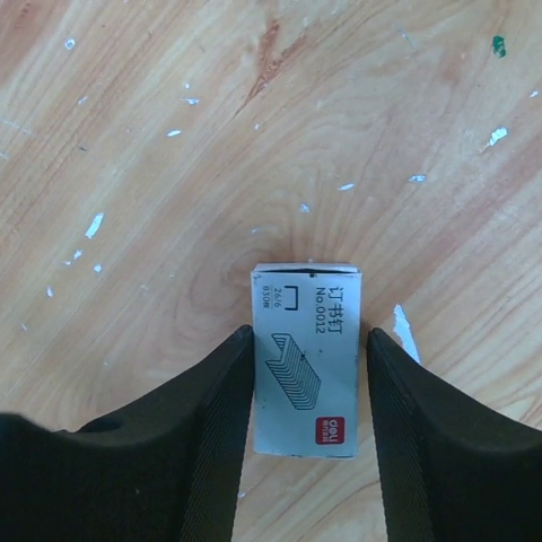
How far off is the white box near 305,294 from whoever took this picture, in inches?
Answer:
5.2 inches
Is the torn white scrap near 401,326 positioned less than 0.49 inches from the arm's fingertips? Write 1 for yes and 0 for no.
Answer:
0
